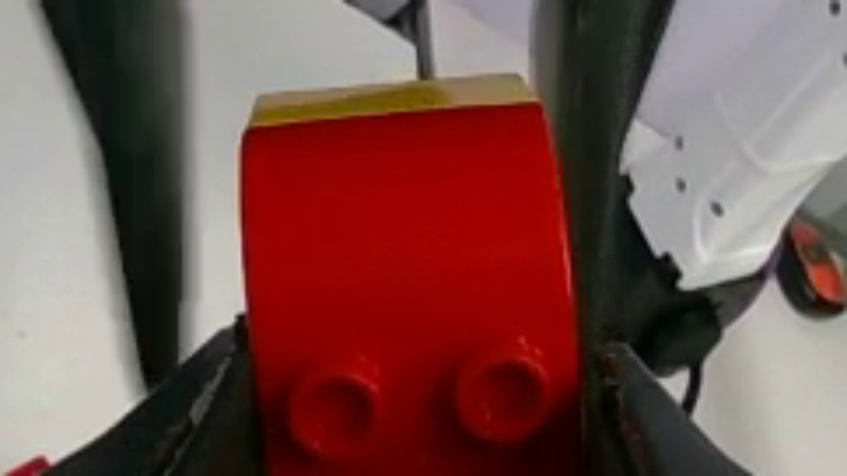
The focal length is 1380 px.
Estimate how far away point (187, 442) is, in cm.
10.8
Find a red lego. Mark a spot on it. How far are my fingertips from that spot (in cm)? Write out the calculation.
Where the fingertips would meet: at (427, 361), depth ~ 14.9 cm
Red lego: at (421, 404), depth ~ 13.1 cm
Forward = object depth - fingertip depth = 13.1 - 14.9 = -1.8 cm
Right of the fingertips ~ 0.0 cm
Down from the fingertips ~ 0.2 cm
Total distance = sqrt(forward**2 + right**2 + down**2) = sqrt((-1.8)**2 + 0.0**2 + 0.2**2) = 1.8 cm
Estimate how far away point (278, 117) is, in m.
0.144
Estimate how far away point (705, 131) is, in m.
0.584
